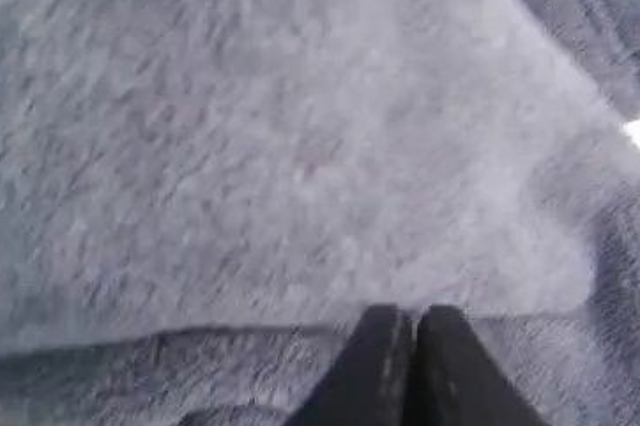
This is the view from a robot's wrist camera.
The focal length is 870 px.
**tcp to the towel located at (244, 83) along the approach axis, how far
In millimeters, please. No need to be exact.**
The approach-axis offset between the TCP and the towel located at (244, 83) is 39 millimeters.

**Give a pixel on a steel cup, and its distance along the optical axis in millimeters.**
I can't find the steel cup in this picture.

